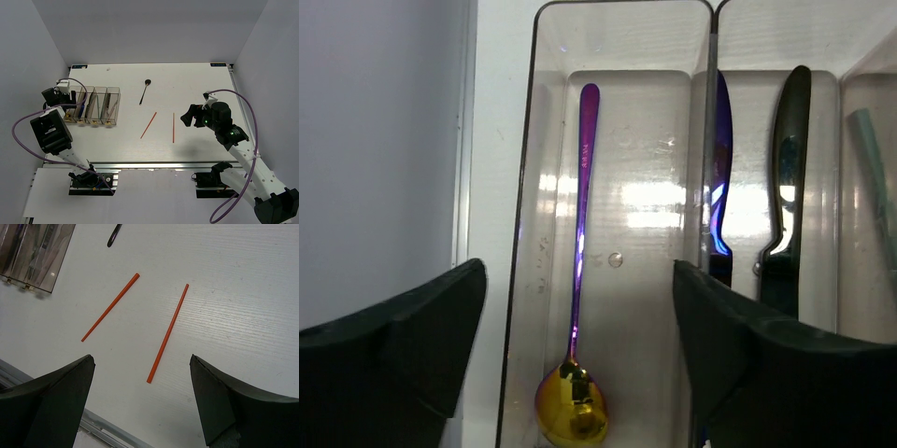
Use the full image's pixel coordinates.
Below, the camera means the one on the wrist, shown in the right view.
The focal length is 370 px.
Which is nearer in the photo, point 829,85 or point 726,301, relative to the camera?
point 726,301

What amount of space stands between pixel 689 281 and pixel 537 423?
0.407 ft

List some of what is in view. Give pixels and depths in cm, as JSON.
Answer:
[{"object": "teal chopstick", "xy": [871, 159], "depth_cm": 19.4}, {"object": "black knife", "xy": [790, 187], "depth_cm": 19.4}, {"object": "blue knife", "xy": [721, 187], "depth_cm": 19.9}]

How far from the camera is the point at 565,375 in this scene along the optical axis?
0.19 meters

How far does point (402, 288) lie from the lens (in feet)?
0.70

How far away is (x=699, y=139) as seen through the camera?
20.3 centimetres

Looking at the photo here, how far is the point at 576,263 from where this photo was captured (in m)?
0.21

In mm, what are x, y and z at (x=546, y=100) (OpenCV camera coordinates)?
(-25, -70, 201)

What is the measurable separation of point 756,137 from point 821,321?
10.5 cm

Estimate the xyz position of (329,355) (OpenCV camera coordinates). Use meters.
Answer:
(-0.044, 0.022, 0.062)

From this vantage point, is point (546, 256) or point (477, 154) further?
point (477, 154)

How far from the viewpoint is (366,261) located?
189mm

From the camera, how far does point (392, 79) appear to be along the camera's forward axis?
210mm

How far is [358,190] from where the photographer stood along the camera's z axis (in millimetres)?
185

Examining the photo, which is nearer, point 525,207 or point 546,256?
point 525,207

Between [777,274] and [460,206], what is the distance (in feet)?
0.63

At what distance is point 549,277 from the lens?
210 millimetres

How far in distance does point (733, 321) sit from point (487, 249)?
0.17m
